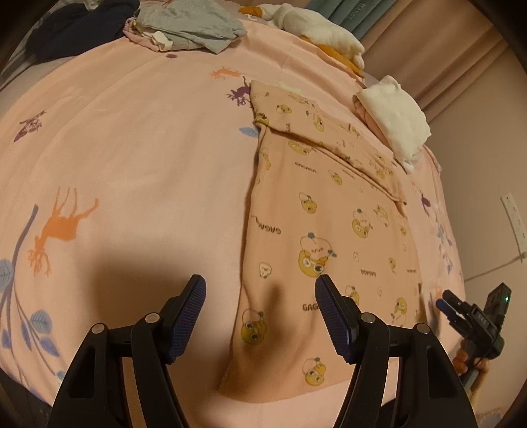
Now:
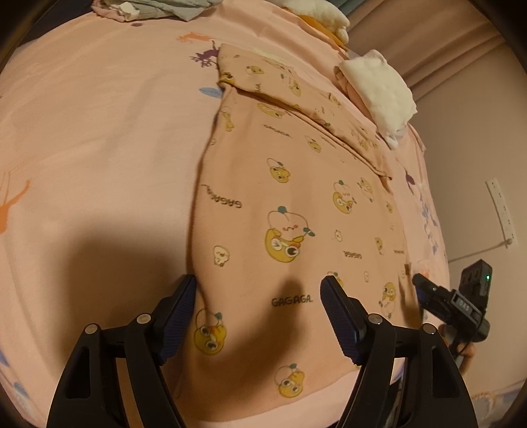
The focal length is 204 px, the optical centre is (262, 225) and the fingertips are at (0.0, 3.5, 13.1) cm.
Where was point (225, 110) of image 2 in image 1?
[264, 151]
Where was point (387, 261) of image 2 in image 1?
[399, 279]
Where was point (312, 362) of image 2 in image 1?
[332, 358]
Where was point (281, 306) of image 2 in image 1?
[309, 310]
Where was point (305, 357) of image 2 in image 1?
[326, 353]
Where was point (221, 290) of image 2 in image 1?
[264, 296]
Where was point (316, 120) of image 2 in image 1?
[338, 154]
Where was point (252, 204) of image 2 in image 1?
[288, 231]
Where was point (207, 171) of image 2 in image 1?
[254, 205]
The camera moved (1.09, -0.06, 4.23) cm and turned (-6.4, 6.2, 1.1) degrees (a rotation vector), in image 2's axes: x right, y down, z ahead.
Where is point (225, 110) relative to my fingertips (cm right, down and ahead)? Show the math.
In image 1: (264, 151)
Lens distortion: too large to triangulate
Depth ≈ 16.9 cm
Right of the camera ≈ -3.6 cm
Down from the camera ≈ -11.0 cm
From the fingertips = (right, down, depth) - fingertips = (-3.6, -11.0, 16.9) - (0.0, 3.5, 13.1) = (-3.6, -14.5, 3.8) cm
Is that point where the fingertips would close? no
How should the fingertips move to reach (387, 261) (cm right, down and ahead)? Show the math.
In image 1: (399, 279)
Lens distortion: too large to triangulate
Depth ≈ 24.2 cm
Right of the camera ≈ 17.3 cm
Down from the camera ≈ 5.0 cm
From the fingertips = (right, down, depth) - fingertips = (17.3, 5.0, 24.2) - (0.0, 3.5, 13.1) = (17.3, 1.5, 11.1) cm
Is that point where the fingertips would close? no
